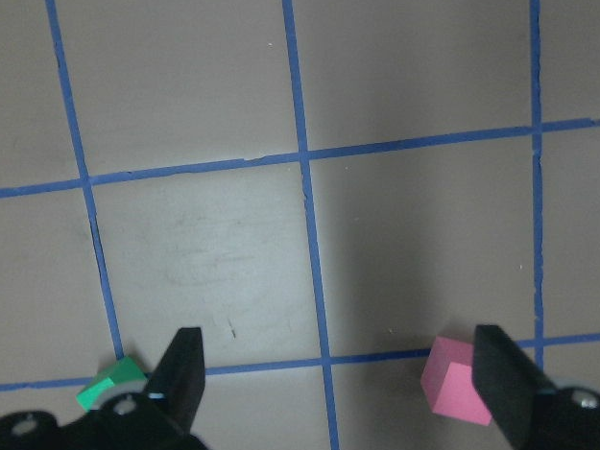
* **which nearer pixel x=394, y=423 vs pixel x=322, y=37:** Pixel x=322, y=37
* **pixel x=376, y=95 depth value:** 45 cm
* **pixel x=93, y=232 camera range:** 50 cm
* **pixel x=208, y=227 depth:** 49 cm
